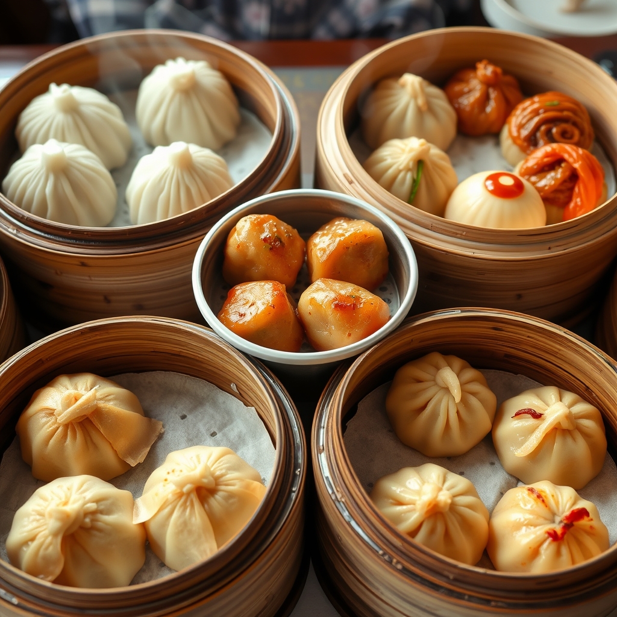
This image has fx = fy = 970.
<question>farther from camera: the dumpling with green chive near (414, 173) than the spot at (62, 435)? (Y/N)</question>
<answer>Y</answer>
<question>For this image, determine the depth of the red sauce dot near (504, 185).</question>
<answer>Around 475 mm</answer>
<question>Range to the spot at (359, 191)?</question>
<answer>Around 473 mm</answer>
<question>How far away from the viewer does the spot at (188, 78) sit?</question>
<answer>Around 519 mm</answer>
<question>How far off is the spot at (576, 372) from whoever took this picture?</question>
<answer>Around 436 mm</answer>
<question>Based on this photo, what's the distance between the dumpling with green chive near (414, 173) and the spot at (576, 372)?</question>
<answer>Around 130 mm</answer>
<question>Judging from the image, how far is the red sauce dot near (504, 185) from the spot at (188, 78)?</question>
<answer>Around 177 mm</answer>
